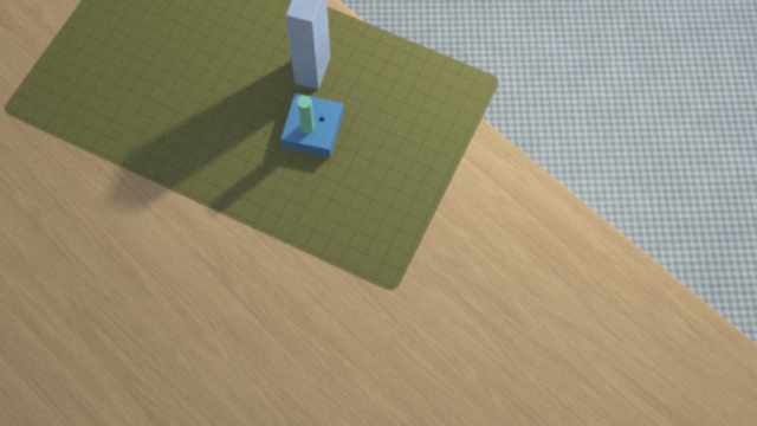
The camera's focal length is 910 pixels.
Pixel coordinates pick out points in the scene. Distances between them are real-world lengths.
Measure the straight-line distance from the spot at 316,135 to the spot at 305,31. around 14 centimeters
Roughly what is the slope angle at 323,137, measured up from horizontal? around 0°
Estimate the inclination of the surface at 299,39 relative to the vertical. around 0°
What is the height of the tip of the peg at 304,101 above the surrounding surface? around 7 centimeters
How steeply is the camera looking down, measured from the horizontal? around 67°
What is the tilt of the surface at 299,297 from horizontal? around 0°
